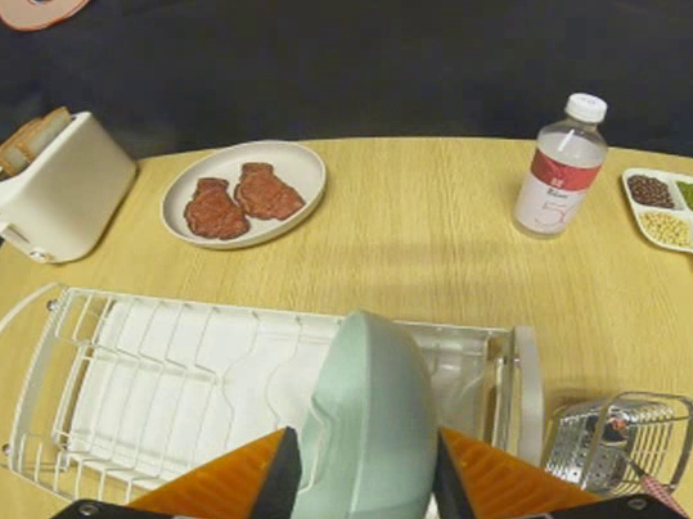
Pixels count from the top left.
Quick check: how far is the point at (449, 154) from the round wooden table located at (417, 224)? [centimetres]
12.6 centimetres
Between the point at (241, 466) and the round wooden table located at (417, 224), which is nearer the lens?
The point at (241, 466)
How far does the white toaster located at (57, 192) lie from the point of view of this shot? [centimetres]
40.3 centimetres
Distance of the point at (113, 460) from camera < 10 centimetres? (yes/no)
No
